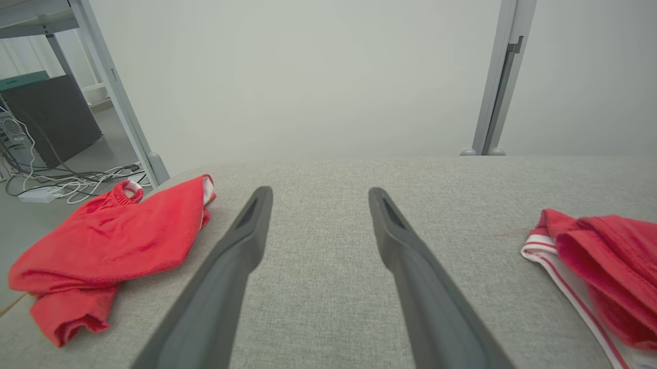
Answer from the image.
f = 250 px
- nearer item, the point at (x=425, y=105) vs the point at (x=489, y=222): The point at (x=489, y=222).
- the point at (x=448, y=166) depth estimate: 35.0 centimeters.
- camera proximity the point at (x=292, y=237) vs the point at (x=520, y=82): The point at (x=292, y=237).
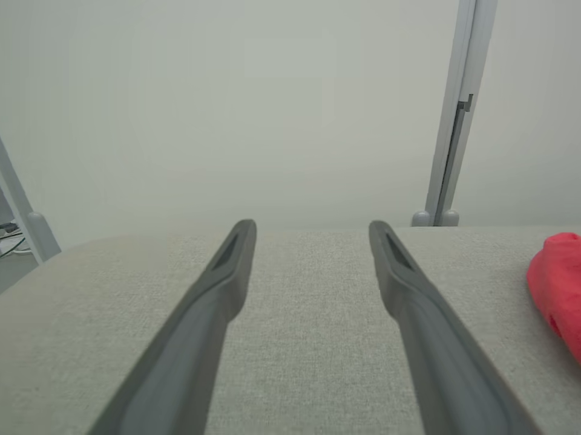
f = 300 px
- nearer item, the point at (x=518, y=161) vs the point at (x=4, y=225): The point at (x=518, y=161).
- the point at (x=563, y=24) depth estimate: 46.0 centimeters.
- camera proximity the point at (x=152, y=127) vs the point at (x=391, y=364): The point at (x=391, y=364).
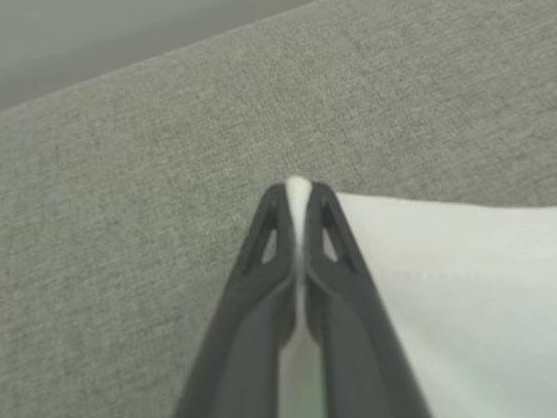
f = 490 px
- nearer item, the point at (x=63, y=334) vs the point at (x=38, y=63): The point at (x=63, y=334).
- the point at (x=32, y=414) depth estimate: 11.0 centimeters.
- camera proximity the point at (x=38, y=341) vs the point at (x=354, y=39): The point at (x=38, y=341).
